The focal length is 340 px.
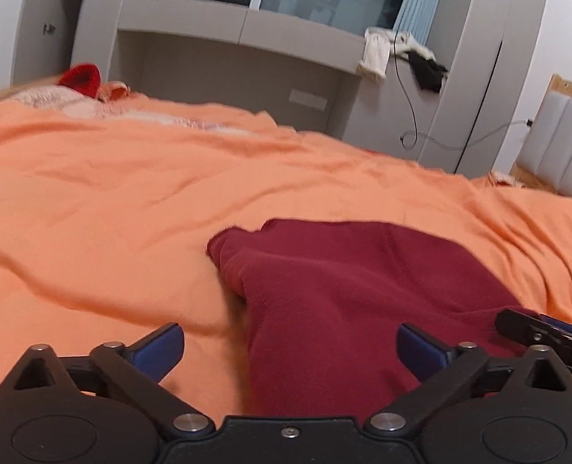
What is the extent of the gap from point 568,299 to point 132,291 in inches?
20.75

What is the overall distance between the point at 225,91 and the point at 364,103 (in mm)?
941

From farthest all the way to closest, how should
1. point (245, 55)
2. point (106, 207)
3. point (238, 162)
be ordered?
point (245, 55) → point (238, 162) → point (106, 207)

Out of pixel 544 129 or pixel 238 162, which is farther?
pixel 544 129

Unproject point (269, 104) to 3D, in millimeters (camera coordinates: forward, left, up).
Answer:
(2124, 113, 855)

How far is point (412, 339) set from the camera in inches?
4.79

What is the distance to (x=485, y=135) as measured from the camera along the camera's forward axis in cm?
172.0

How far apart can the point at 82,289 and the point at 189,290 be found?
0.242 feet

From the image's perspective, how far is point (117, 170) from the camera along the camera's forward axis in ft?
1.149

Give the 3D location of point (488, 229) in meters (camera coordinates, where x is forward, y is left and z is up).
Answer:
(0.457, -0.316, 0.006)

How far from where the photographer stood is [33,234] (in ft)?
0.682

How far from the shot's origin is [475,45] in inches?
58.15

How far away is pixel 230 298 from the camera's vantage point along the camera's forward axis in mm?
228

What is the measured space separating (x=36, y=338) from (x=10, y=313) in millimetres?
27

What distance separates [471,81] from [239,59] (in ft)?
4.718

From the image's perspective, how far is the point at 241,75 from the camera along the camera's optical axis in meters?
2.018

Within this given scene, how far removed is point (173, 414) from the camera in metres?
0.062

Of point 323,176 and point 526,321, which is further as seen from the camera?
point 323,176

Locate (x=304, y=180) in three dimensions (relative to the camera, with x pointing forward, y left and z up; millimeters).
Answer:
(437, -25, 68)

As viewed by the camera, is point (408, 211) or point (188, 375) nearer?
point (188, 375)

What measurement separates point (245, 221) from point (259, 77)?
1987mm

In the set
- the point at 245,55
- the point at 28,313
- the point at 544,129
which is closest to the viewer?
the point at 28,313

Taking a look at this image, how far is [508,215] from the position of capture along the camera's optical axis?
554 mm
